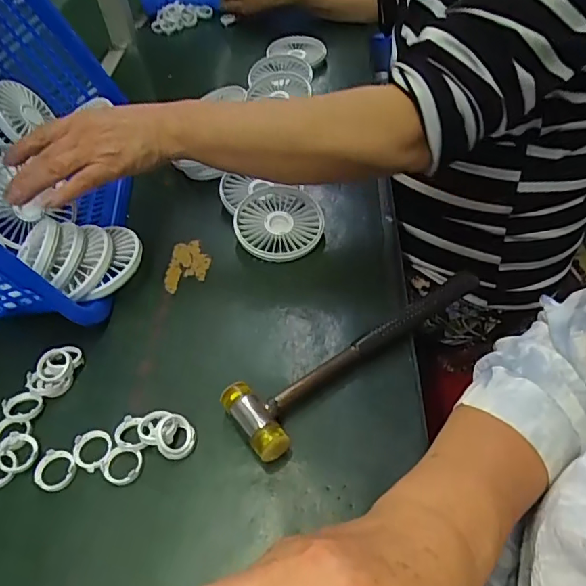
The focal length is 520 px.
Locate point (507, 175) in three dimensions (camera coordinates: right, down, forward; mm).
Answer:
(244, -134, 586)

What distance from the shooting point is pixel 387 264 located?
49.1 cm

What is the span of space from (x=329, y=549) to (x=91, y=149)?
1.171 ft

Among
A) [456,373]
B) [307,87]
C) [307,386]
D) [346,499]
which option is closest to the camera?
[346,499]

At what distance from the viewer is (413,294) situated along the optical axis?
0.699 meters

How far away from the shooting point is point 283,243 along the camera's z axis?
0.504 m

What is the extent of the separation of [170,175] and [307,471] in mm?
359

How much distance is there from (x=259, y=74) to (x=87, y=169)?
1.093ft

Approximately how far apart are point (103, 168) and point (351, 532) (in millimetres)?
336

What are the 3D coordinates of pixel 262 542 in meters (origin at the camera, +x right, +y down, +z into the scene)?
(-0.019, 0.160, 0.331)

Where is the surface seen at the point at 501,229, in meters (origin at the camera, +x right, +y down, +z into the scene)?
(0.256, -0.079, 0.633)

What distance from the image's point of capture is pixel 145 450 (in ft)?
1.219

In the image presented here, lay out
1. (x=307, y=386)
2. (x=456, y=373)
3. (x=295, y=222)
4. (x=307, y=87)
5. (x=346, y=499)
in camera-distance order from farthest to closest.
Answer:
1. (x=456, y=373)
2. (x=307, y=87)
3. (x=295, y=222)
4. (x=307, y=386)
5. (x=346, y=499)

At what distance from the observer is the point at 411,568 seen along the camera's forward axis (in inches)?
8.36

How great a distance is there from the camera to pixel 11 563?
12.94 inches

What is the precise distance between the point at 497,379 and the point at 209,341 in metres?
0.229

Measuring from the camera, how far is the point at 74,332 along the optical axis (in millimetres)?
435

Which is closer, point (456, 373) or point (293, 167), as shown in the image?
point (293, 167)

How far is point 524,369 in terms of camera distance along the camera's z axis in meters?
0.323

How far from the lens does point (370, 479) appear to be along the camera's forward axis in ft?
1.177

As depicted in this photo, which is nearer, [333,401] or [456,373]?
[333,401]

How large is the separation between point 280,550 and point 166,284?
1.018 ft

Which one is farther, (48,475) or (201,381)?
(201,381)
